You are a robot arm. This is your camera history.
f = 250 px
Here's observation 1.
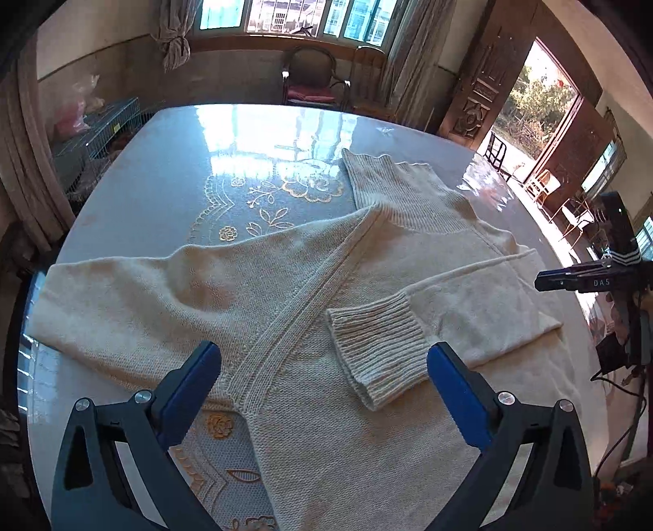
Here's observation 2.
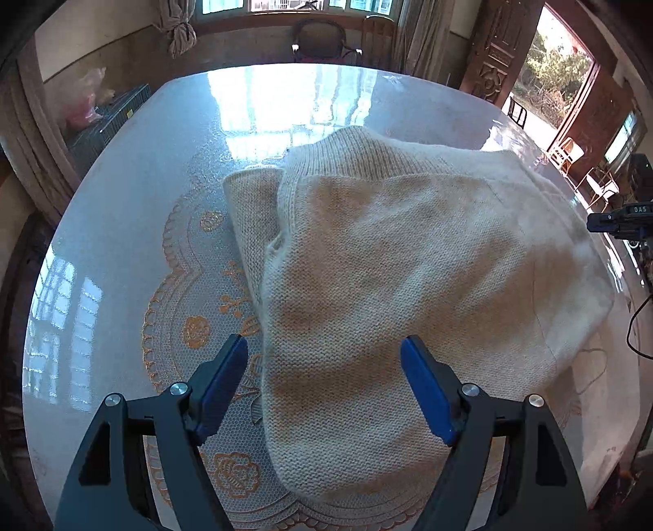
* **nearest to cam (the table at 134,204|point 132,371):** Point 132,371.
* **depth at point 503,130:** 44.7 cm.
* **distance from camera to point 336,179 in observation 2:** 19.7 cm.
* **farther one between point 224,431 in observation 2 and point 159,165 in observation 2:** Point 159,165 in observation 2.
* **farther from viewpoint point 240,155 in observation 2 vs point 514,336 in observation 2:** Point 240,155 in observation 2.
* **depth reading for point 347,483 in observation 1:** 13.7 cm.
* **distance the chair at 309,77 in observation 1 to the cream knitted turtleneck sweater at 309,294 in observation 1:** 231.2 cm.
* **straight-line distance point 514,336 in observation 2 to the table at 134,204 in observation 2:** 40.0 cm.
